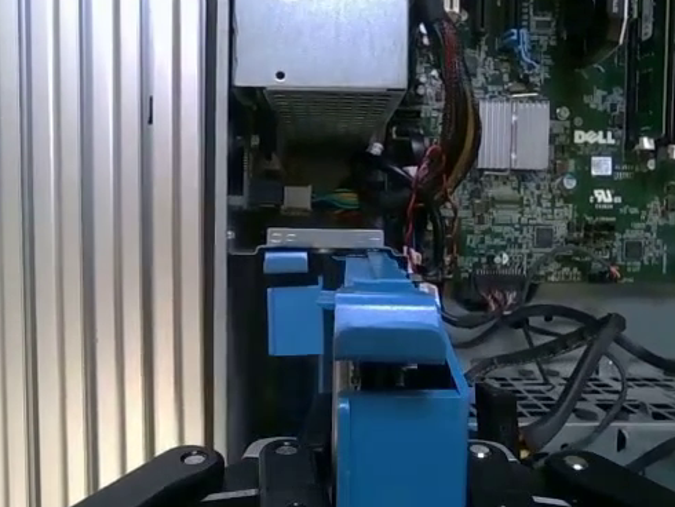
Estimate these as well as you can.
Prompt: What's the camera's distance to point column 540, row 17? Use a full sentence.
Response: The camera sees point column 540, row 17 at a depth of 34.0 cm.

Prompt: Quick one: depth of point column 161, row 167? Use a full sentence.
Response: In camera coordinates, point column 161, row 167 has a depth of 35.9 cm.

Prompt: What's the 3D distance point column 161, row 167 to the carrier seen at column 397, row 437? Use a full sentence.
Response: The carrier seen at column 397, row 437 lies at a distance from point column 161, row 167 of about 30.5 cm.

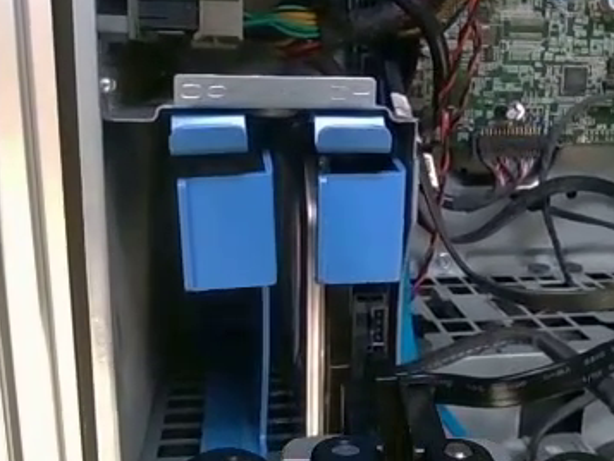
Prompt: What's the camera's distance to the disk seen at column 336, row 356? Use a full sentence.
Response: The camera sees the disk seen at column 336, row 356 at a depth of 17.1 cm.

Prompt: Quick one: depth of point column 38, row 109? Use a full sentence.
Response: In camera coordinates, point column 38, row 109 has a depth of 29.4 cm.

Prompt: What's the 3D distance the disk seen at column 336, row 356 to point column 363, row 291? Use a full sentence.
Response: Point column 363, row 291 lies at a distance from the disk seen at column 336, row 356 of about 1.9 cm.

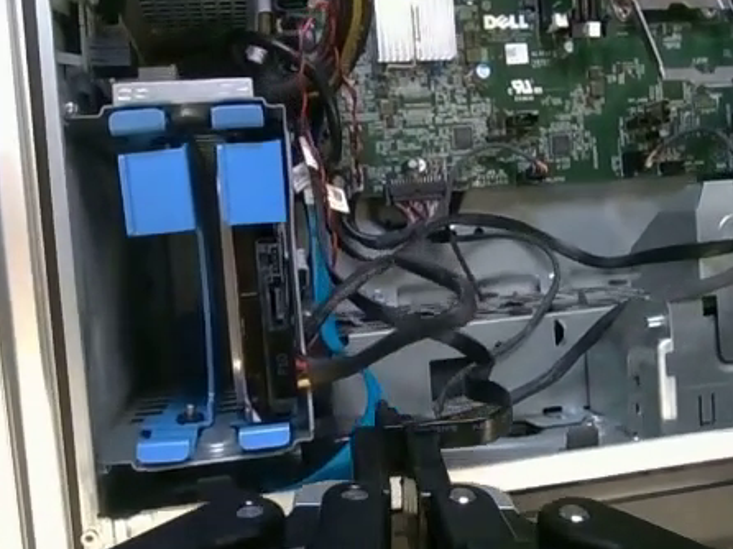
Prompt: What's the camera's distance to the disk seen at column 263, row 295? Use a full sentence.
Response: The camera sees the disk seen at column 263, row 295 at a depth of 21.7 cm.

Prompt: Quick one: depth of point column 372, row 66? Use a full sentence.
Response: In camera coordinates, point column 372, row 66 has a depth of 35.0 cm.

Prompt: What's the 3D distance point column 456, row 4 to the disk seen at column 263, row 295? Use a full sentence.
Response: The disk seen at column 263, row 295 lies at a distance from point column 456, row 4 of about 22.8 cm.

